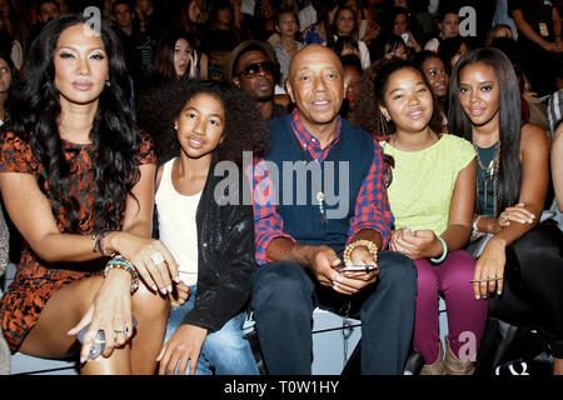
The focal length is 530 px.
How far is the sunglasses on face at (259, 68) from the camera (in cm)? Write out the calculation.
Opposite edges: (237, 74), (278, 70)
True size ≈ 27.3 cm
Size in pixels = √((278 - 237)² + (74 - 70)²) = 41 px
Distance = focal length · true size / size in pixels = 530 · 27.3 / 41 = 352.9 cm
